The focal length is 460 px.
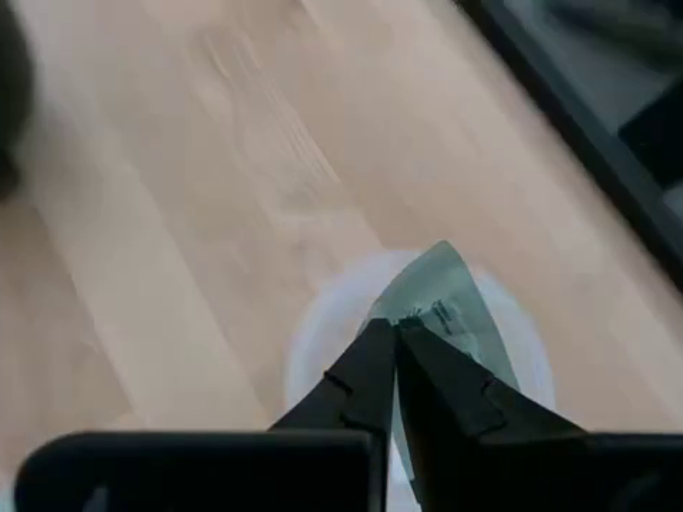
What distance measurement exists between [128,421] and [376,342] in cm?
14.7

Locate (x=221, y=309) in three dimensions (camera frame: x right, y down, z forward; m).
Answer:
(-0.056, 0.025, 0.215)

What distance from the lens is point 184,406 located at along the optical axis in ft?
0.644

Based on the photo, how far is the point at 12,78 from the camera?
18.3 centimetres

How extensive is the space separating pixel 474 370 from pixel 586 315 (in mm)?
222

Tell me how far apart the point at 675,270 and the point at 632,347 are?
6.5cm

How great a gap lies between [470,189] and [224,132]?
0.480ft

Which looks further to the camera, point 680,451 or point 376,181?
point 376,181

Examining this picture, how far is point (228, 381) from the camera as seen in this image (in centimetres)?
20.4

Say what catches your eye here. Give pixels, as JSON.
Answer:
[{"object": "bin", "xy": [515, 354]}]

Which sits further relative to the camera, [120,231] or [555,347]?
[555,347]

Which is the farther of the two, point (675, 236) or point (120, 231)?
point (675, 236)

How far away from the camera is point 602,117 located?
1.023 feet

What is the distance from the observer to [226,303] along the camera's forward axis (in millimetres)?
217

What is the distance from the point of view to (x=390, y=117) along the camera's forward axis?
282 mm

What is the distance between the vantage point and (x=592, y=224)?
28.9 centimetres

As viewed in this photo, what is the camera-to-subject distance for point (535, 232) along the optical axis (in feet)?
0.905

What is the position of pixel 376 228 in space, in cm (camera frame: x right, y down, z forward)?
(1.9, -1.5, 25.1)
